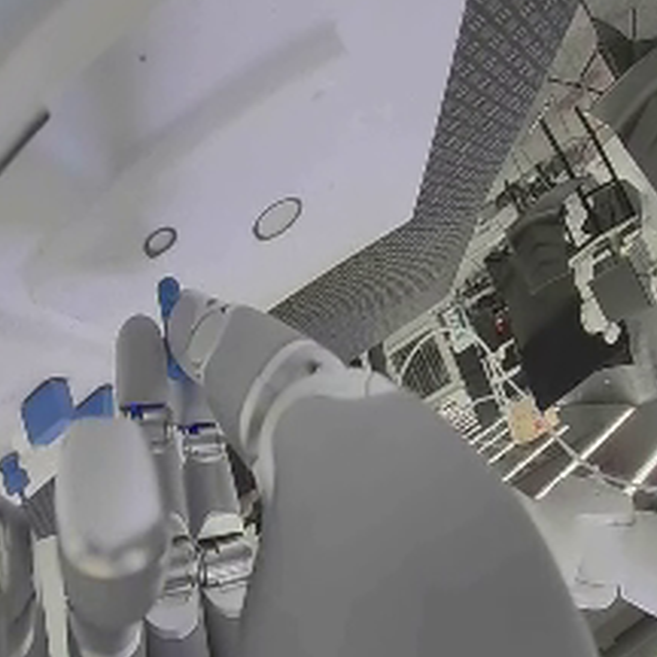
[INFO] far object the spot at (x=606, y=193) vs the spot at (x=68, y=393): spot at (x=606, y=193)
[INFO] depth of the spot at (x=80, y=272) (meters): 0.127
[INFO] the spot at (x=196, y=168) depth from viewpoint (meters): 0.126
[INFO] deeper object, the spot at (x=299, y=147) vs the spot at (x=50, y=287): spot at (x=299, y=147)
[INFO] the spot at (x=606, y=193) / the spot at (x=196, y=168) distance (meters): 3.050
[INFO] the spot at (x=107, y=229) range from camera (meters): 0.121
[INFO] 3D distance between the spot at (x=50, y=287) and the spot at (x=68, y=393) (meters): 0.060
